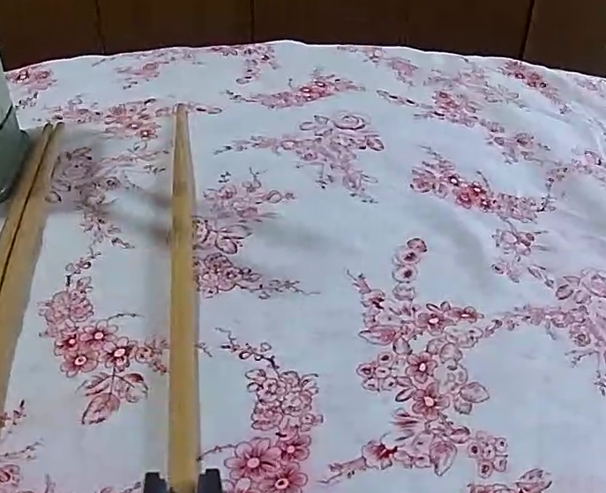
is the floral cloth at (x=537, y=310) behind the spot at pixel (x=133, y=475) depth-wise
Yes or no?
yes
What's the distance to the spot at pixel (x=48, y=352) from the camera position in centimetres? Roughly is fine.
It's about 15 centimeters away.
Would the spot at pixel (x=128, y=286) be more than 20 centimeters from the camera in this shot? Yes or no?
no
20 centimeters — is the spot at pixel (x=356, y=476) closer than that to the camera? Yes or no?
yes
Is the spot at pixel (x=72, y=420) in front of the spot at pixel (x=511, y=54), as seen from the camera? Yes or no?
yes
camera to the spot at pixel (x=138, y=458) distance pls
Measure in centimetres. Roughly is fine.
Depth: 13 centimeters.
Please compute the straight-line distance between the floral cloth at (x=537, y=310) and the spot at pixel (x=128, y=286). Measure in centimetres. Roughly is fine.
Roughly 14 centimeters in a straight line.
